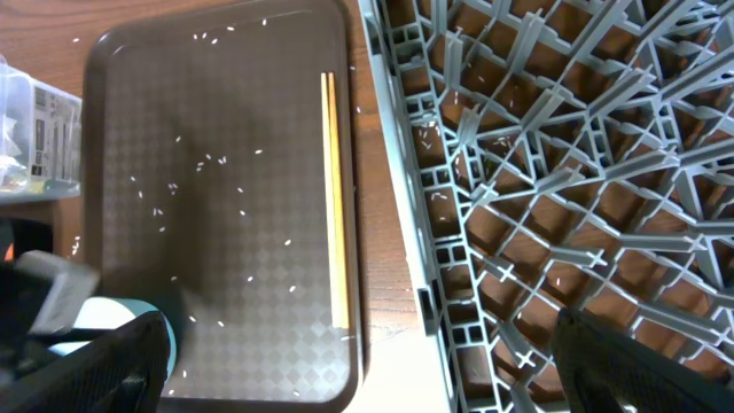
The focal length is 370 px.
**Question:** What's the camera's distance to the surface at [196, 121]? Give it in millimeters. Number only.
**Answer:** 389

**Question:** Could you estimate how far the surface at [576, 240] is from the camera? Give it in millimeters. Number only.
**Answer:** 303

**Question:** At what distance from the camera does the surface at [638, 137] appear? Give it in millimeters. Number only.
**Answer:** 286

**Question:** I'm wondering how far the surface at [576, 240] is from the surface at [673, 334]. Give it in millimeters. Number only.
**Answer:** 100

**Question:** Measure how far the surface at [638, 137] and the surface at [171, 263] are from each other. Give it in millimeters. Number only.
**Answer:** 437

